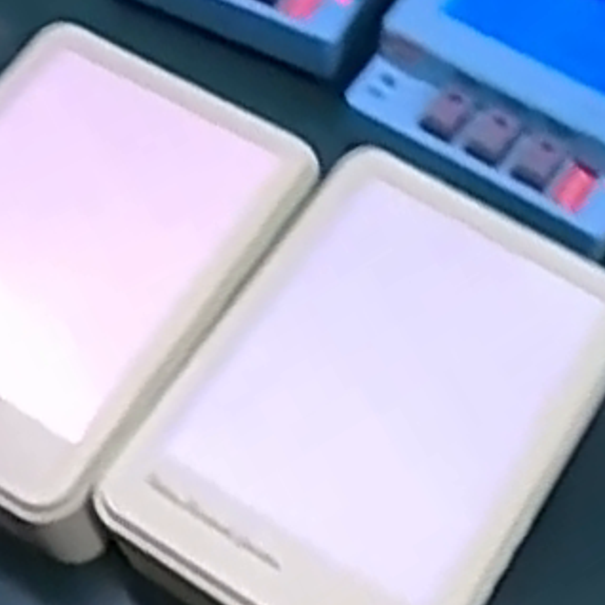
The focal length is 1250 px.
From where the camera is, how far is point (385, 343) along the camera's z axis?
1.169ft

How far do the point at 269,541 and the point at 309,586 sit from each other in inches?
0.62

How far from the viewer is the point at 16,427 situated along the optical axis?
13.60 inches

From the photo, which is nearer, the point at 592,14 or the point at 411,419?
the point at 411,419

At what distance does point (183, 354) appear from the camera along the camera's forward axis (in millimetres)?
359

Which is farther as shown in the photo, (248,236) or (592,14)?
(592,14)

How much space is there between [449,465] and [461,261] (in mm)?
66

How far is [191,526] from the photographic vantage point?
1.091 feet

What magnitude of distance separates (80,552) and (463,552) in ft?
0.399

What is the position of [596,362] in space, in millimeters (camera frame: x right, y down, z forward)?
(84, 17, 354)

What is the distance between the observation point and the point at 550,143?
0.407 meters

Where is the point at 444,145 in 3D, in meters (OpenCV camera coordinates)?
(0.048, -0.053, 0.415)

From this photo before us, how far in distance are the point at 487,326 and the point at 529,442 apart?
39mm

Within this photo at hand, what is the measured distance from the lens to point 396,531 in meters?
0.329

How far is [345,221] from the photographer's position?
1.233 feet

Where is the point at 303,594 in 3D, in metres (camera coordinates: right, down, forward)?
(0.000, 0.074, 0.321)

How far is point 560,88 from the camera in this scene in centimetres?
40.8

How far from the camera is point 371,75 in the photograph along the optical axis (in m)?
0.428

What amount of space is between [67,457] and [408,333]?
10.0 cm

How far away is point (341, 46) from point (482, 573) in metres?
0.203

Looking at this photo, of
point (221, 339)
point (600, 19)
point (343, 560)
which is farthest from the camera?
point (600, 19)

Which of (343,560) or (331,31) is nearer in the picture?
(343,560)

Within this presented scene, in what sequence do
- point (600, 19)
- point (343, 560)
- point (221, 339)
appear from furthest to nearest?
1. point (600, 19)
2. point (221, 339)
3. point (343, 560)
